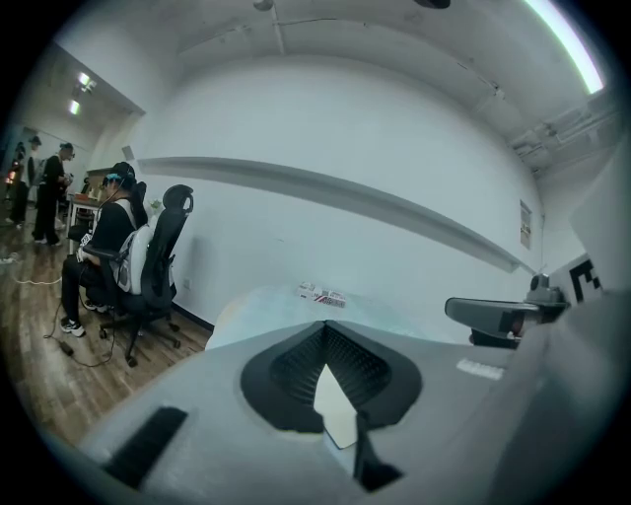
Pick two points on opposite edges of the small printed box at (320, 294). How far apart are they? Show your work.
Real span ≈ 25.2 cm
Endpoints: (298, 288), (345, 302)
Span in pixels = √((345 - 298)² + (302 - 288)²) = 49 px
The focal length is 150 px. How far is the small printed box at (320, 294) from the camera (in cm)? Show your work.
Depth = focal length · real span / span in pixels = 150 · 25.2 / 49 = 77.1 cm
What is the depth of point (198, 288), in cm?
110.5
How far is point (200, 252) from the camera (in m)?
1.103
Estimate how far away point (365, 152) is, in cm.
89.8
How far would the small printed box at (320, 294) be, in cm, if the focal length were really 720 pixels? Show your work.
Depth = focal length · real span / span in pixels = 720 · 25.2 / 49 = 370.3 cm
